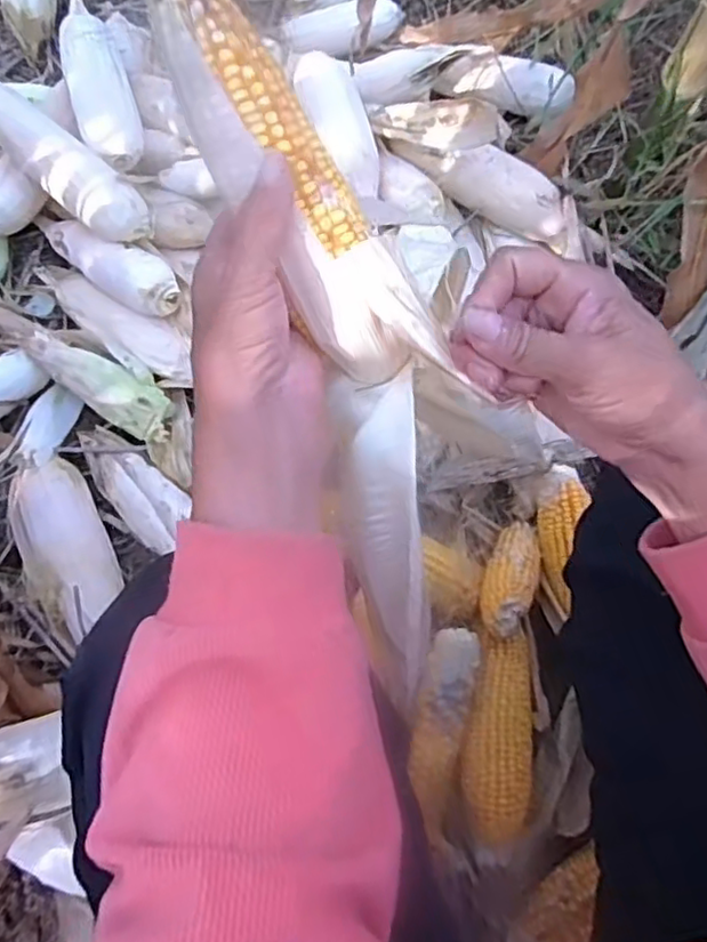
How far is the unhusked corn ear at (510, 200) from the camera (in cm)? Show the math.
Endpoints: (450, 161), (565, 225)
Real span: about 14.0 cm
Span in the image = sqrt((565 - 450)^2 + (225 - 161)^2) = 132 px
Focal length: about 710 px
Depth = focal length * real span / span in the image = 710 * 14.0 / 132 = 75.3 cm
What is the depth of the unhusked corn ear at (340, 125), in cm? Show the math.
Endpoints: (312, 51), (368, 199)
Real span: about 16.9 cm
Span in the image = sqrt((368 - 312)^2 + (199 - 51)^2) = 158 px
Depth = focal length * real span / span in the image = 710 * 16.9 / 158 = 75.9 cm
